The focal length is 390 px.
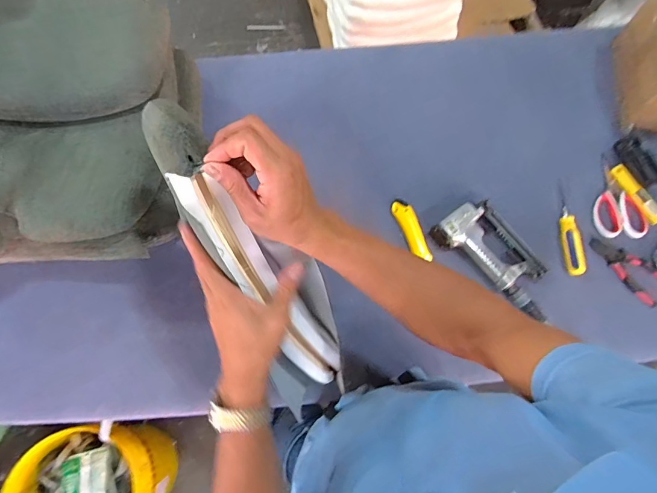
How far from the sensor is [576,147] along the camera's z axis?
2.577ft

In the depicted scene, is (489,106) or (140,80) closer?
(140,80)

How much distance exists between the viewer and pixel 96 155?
1.952 ft

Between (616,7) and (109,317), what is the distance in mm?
2236

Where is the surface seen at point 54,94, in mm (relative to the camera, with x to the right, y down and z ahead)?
(-434, -240, 611)

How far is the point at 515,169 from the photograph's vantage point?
2.630 ft

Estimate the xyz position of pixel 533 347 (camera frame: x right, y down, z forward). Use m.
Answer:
(0.188, 0.093, 0.355)

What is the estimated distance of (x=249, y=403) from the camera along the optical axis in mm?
372

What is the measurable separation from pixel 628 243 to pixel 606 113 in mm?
276

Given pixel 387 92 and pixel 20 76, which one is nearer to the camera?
pixel 20 76

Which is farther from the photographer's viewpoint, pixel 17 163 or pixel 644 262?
pixel 644 262

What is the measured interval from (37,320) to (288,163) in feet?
2.172

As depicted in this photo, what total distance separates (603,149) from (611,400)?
71.1 cm

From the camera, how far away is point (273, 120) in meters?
0.845

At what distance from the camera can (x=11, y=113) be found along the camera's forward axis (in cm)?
62.1

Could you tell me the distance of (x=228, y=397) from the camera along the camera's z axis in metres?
0.386

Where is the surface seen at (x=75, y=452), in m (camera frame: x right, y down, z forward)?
(-0.669, 0.543, 1.018)

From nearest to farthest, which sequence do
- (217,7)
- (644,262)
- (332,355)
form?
(332,355), (644,262), (217,7)

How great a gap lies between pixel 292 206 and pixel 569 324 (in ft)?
2.245

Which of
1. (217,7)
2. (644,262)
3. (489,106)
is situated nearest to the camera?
(644,262)

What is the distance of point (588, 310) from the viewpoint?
0.738 metres

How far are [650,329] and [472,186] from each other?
16.45 inches

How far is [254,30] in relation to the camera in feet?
6.242
